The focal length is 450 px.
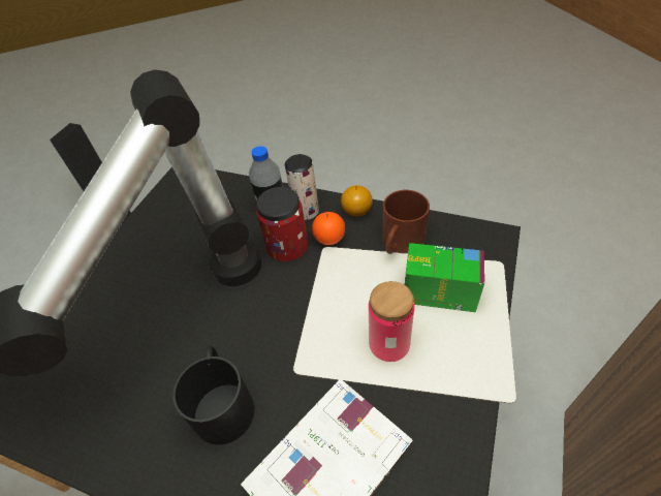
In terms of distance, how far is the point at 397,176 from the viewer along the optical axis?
211.9cm

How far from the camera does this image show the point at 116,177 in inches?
21.11

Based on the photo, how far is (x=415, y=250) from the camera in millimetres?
740

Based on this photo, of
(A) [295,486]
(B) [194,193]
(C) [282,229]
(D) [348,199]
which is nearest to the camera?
(A) [295,486]

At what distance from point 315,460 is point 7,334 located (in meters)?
0.397

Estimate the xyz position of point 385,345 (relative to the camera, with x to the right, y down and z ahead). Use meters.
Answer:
(0.082, 0.144, 0.662)

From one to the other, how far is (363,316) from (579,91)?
2.361 metres

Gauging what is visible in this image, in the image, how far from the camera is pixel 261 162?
33.10 inches

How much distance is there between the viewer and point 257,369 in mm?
716

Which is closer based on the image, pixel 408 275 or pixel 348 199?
pixel 408 275

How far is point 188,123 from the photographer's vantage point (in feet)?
1.894

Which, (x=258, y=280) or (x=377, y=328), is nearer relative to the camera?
(x=377, y=328)

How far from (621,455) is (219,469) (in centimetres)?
81.5

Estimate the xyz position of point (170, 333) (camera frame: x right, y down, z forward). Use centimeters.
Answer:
(-27.5, 14.7, 77.3)

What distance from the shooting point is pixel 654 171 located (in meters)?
2.011

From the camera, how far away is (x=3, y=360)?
477 millimetres

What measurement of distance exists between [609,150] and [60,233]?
233.5 centimetres

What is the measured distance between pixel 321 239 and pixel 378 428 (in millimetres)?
354

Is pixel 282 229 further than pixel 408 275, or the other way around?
pixel 282 229

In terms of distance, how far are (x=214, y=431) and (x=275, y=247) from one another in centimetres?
33.6

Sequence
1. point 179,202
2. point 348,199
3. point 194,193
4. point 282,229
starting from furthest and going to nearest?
point 179,202 → point 348,199 → point 282,229 → point 194,193

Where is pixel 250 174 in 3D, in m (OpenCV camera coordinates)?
(-0.154, -0.142, 0.861)

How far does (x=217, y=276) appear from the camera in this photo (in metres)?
0.815
